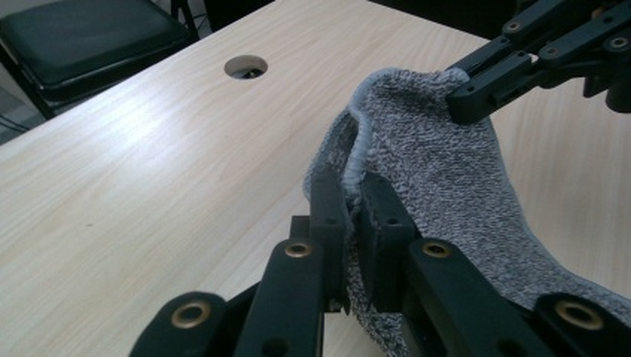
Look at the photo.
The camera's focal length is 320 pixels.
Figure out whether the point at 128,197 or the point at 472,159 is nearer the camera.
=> The point at 472,159
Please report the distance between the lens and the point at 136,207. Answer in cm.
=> Around 24.5 cm
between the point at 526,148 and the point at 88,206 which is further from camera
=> The point at 526,148
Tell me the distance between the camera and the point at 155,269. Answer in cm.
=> Around 21.6 cm
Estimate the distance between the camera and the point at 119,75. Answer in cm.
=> Around 79.6 cm
